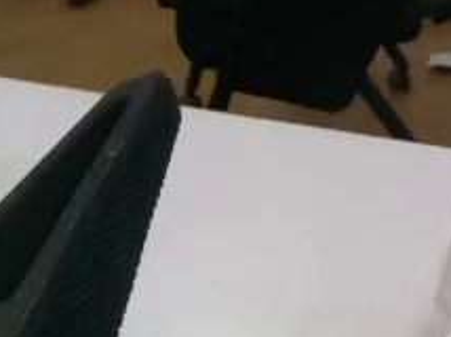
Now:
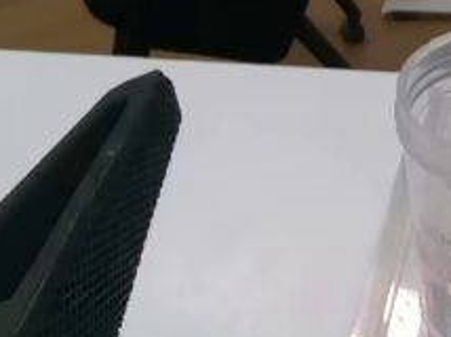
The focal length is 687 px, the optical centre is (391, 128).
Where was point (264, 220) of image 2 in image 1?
[368, 240]
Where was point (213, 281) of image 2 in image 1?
[339, 274]
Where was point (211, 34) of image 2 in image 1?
[288, 84]
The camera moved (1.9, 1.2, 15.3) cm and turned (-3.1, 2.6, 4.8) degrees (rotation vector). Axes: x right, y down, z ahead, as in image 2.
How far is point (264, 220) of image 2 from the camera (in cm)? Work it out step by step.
Match in image 1: (368, 240)
Lens distortion: small
Corrected for the turn = (368, 240) rotated by (3.1, -2.6, -4.8) degrees = (345, 205)
Disparity in x = 345 - 264 = 81 px
Pixels from centre = 345 - 391 = -46 px
Depth = (focal length * move right - pixels from centre * move ahead) / disparity = (687 * 1.9 - (-46) * 15.3) / 81 = (1305.3 - (-703.8)) / 81 = 2009.1 / 81 = 24.8 cm
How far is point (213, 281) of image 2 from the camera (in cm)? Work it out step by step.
Match in image 1: (339, 274)
Lens distortion: small
Corrected for the turn = (339, 274) rotated by (3.1, -2.6, -4.8) degrees = (319, 241)
Disparity in x = 319 - 213 = 106 px
Pixels from centre = 319 - 391 = -72 px
Depth = (focal length * move right - pixels from centre * move ahead) / disparity = (687 * 1.9 - (-72) * 15.3) / 106 = (1305.3 - (-1101.6)) / 106 = 2406.9 / 106 = 22.7 cm
